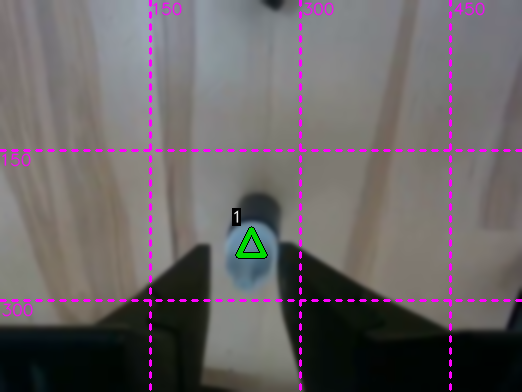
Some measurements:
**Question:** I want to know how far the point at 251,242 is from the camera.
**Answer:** 0.11 m.

